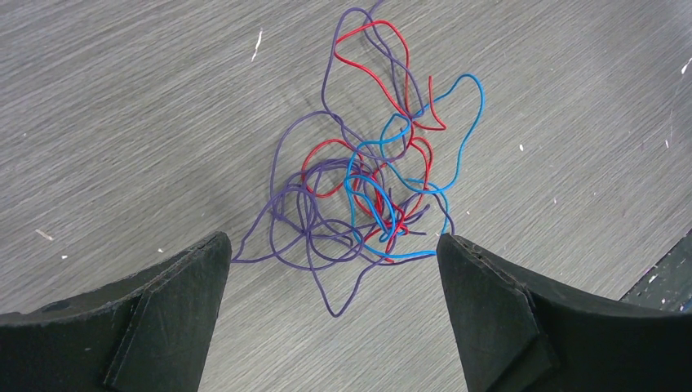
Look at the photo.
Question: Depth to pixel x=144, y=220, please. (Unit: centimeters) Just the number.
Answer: 23.5

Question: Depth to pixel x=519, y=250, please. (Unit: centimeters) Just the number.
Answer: 31.8

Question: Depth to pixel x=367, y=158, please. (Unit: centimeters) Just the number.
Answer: 27.9

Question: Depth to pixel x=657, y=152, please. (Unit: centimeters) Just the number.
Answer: 36.5

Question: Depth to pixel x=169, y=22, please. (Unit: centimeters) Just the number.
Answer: 23.9

